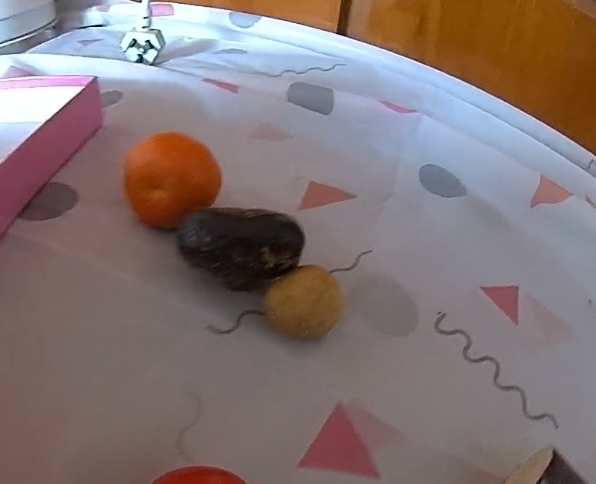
Is the surface at (378, 150) at a shallower depth than the surface at (79, 298)?
A) No
B) Yes
A
Estimate the true distance between the surface at (79, 298) and the surface at (565, 193).
A) 57 cm
B) 28 cm
C) 14 cm
D) 114 cm
B
The surface at (324, 294) is it farther from camera than the surface at (31, 368)?
A) Yes
B) No
A
What's the spatial distance between the surface at (484, 247) and the surface at (31, 368)?
A) 47 cm
B) 22 cm
B
What's the spatial distance between the surface at (324, 294) and the surface at (486, 250)?
A) 12 cm
B) 7 cm
C) 4 cm
A
How far does the camera sit from the surface at (565, 193)?
A) 43 cm
B) 27 cm
C) 17 cm
B
